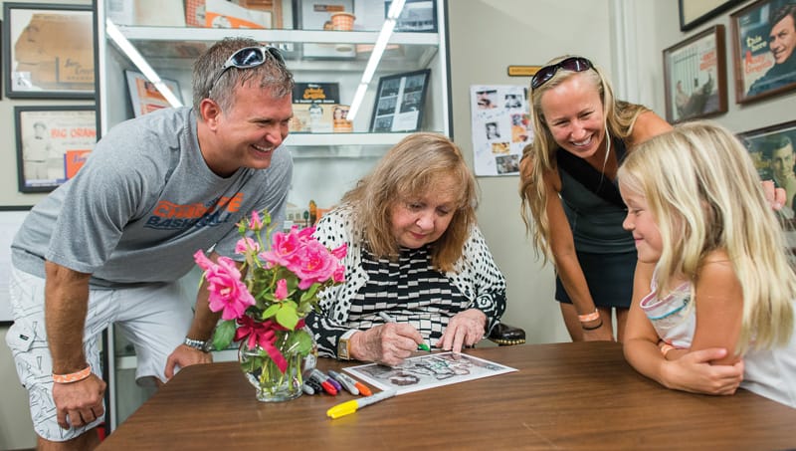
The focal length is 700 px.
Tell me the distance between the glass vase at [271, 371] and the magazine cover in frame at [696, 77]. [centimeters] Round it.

211 cm or so.

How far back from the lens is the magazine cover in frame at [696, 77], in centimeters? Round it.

Somewhere near 263 cm.

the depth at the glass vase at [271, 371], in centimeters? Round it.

122 cm, roughly.

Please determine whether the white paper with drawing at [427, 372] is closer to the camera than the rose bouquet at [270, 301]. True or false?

false

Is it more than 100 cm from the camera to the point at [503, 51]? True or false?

true

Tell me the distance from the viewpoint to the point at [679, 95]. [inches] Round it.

Close to 109 in.

